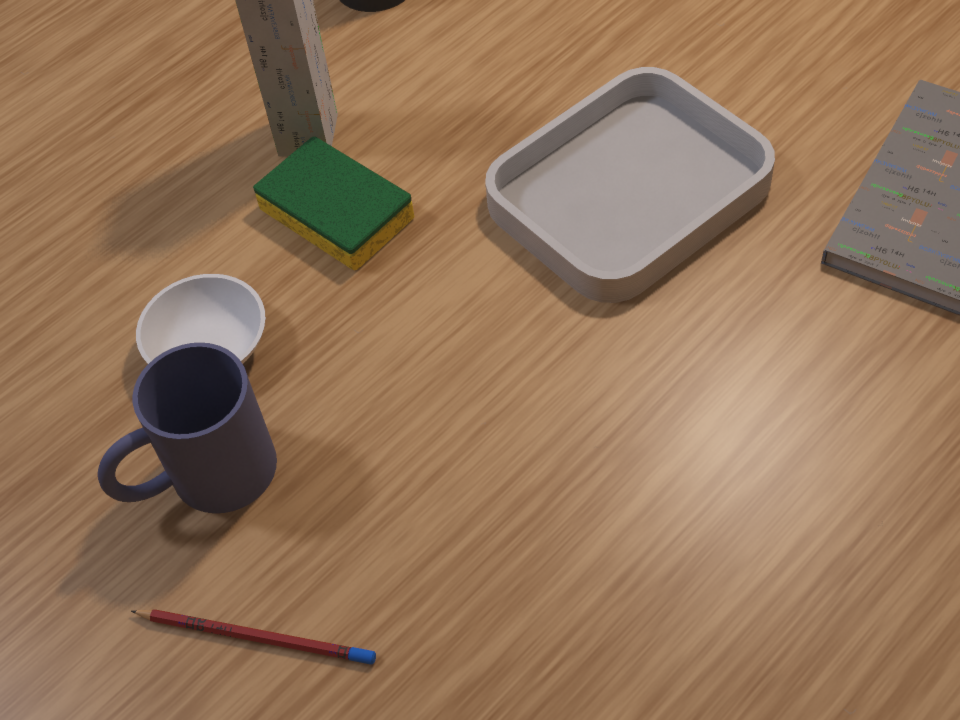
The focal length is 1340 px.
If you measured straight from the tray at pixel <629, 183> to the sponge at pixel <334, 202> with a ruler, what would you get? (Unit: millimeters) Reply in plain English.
My estimate is 208 millimeters.
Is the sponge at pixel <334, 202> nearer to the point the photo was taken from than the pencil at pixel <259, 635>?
No
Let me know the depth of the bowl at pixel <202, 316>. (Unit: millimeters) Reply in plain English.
I'd estimate 899 millimeters.
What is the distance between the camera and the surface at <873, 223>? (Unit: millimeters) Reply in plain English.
That's 893 millimeters.
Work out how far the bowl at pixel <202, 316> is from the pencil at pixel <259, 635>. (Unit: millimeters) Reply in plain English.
They're about 240 millimeters apart.
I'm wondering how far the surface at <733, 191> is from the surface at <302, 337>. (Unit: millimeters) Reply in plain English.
Around 306 millimeters.
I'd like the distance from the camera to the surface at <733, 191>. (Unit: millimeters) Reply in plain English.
Around 903 millimeters.
